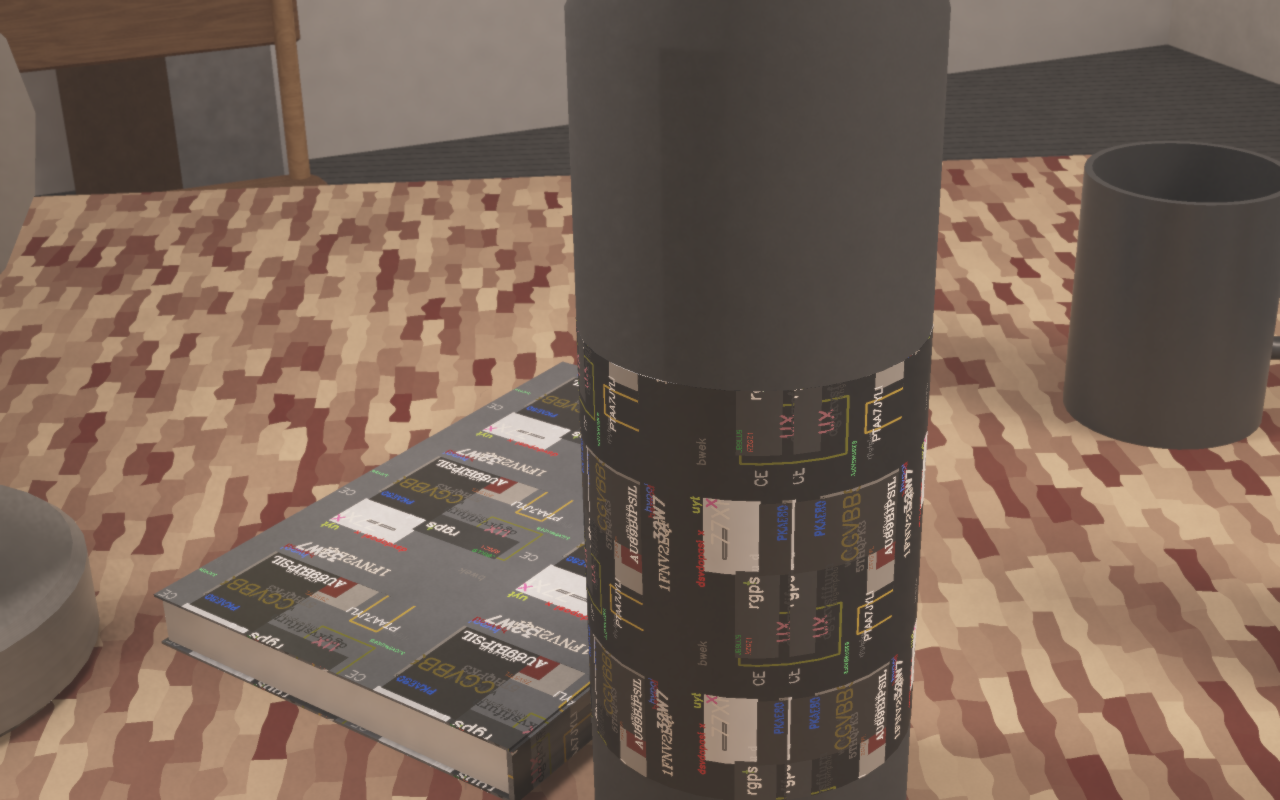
Input: Pick the nearer of the point at (312, 429) and the point at (916, 763).
Output: the point at (916, 763)
Input: Pick the nearer of the point at (8, 491) and the point at (879, 761).
Output: the point at (879, 761)
Input: Pick the nearer of the point at (1164, 722) and the point at (376, 347).
Output: the point at (1164, 722)
Input: Give the 3D distance separating the point at (8, 491) and the point at (376, 347).
Output: 22.5 centimetres
